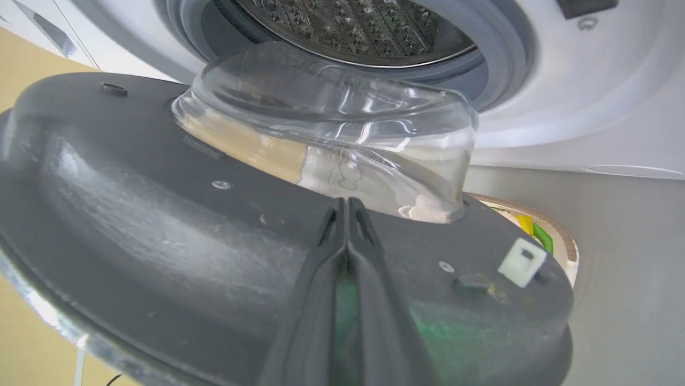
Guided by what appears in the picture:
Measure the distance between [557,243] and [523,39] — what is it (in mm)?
356

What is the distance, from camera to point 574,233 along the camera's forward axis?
465mm

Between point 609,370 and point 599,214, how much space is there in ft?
0.850

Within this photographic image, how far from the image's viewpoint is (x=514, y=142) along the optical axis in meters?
0.326

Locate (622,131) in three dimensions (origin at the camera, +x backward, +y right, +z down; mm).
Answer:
(-225, 253, -53)

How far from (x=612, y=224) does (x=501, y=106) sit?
37.2 centimetres

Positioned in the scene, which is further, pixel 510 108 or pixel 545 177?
pixel 545 177

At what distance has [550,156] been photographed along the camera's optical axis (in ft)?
1.177

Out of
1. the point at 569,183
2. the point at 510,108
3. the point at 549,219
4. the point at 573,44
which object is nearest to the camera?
the point at 573,44

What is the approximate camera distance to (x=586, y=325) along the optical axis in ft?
1.438

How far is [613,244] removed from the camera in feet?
1.391

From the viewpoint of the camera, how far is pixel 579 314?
44.7cm

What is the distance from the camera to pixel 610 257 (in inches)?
16.70

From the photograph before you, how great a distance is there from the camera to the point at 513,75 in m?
0.202

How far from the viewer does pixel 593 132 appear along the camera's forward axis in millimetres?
242

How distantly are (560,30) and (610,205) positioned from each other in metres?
0.461

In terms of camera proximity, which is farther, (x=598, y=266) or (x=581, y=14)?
(x=598, y=266)

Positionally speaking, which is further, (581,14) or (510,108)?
(510,108)

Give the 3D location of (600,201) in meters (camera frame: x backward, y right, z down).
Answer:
(-0.444, 0.455, 0.021)

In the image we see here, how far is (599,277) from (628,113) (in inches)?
15.35

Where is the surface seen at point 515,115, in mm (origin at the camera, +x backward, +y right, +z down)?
(-271, 182, -77)

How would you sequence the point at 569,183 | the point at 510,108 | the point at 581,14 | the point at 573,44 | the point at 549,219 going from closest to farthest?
1. the point at 581,14
2. the point at 573,44
3. the point at 510,108
4. the point at 549,219
5. the point at 569,183

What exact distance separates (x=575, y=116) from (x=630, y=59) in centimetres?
9.9
